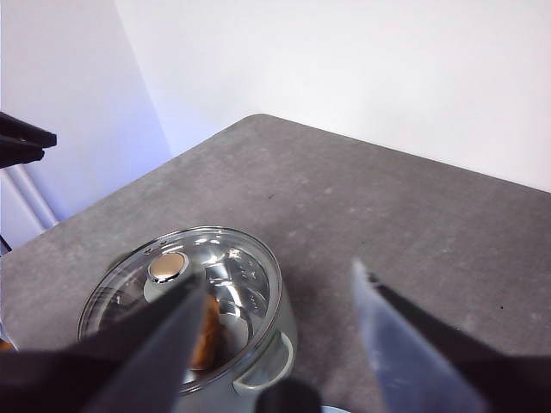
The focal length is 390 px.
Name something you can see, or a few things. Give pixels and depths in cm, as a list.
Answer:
- steamer [259,362]: 40.0 cm

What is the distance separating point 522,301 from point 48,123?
136.5cm

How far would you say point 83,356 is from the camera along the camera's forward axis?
65mm

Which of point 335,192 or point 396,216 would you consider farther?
point 335,192

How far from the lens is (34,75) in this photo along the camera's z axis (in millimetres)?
1186

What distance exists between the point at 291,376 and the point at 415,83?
586mm

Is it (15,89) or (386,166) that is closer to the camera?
(386,166)

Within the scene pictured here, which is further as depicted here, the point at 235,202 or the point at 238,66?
the point at 238,66

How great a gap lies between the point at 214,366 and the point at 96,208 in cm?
54.6

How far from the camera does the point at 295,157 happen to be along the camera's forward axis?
92.0cm

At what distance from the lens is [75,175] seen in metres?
1.379

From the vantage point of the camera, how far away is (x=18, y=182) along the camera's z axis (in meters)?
1.256

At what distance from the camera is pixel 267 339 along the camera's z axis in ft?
1.339

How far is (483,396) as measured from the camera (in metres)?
0.066

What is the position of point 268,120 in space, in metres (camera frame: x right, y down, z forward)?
(-0.040, -0.242, 1.099)

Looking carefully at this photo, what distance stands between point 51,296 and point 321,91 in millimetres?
710

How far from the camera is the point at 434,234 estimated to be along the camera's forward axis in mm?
656

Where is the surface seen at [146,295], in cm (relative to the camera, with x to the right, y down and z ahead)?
(-14.8, 9.9, 42.6)
